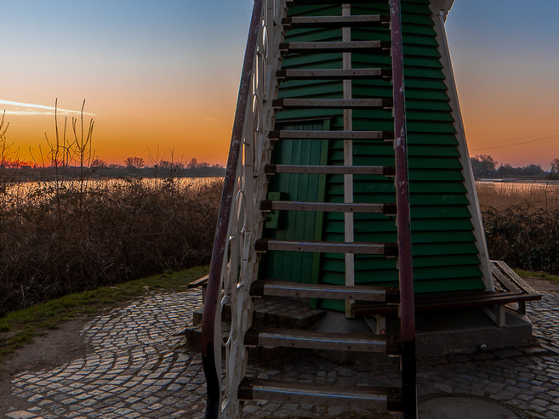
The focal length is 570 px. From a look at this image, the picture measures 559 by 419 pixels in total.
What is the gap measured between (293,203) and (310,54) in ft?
10.3

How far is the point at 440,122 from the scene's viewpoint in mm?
6513

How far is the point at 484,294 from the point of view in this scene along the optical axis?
6442 millimetres

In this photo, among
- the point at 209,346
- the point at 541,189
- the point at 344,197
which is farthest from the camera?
the point at 541,189

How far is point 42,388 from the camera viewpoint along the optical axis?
5648 mm

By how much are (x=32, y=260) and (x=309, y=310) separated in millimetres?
5815

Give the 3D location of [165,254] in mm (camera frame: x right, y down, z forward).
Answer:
(-2433, 891, 12055)

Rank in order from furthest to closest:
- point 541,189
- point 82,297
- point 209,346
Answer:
point 541,189 > point 82,297 > point 209,346

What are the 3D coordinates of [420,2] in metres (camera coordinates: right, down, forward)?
(1.60, -2.40, 6.41)

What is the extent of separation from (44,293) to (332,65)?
6.32 metres

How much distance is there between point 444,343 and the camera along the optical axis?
20.5ft

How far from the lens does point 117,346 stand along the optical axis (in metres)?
6.81

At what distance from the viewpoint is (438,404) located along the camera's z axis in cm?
516

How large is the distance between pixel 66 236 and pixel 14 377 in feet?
16.4

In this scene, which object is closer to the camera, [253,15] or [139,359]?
[253,15]

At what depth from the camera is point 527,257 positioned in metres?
12.4

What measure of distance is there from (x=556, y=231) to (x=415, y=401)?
10.8 meters

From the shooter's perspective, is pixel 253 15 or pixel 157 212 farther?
pixel 157 212

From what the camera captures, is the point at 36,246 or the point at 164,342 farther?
the point at 36,246

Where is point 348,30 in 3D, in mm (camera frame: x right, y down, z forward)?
(660, -1763, 5427)

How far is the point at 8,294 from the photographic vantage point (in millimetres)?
9048

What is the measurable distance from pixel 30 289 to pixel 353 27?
6891 mm

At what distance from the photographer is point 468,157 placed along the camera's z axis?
263 inches
